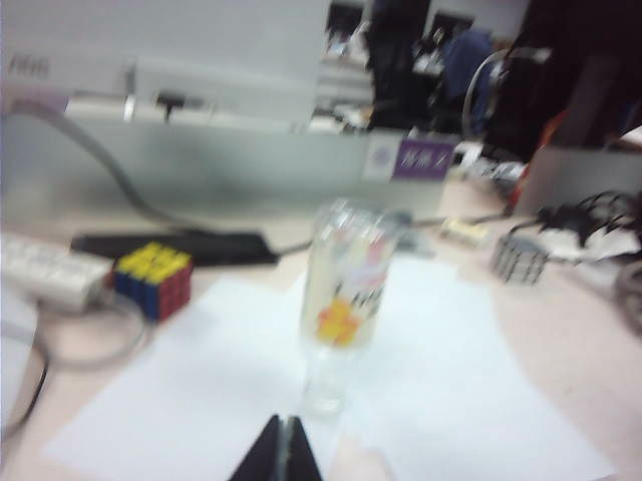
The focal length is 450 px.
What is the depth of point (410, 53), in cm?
223.8
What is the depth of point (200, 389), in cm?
42.2
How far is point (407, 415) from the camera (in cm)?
43.6
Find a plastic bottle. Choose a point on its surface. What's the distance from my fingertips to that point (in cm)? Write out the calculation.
Where the fingertips would meet: pixel (285, 423), depth ≈ 9.5 cm
Plastic bottle: pixel (346, 300), depth ≈ 34.4 cm
Ahead = object depth − fingertip depth = 34.4 − 9.5 = 24.9 cm
Right of the fingertips ≈ 2.2 cm
Down from the fingertips ≈ 0.6 cm
Distance = √(ahead² + right² + down²) = √(24.9² + 2.2² + 0.6²) = 25.0 cm
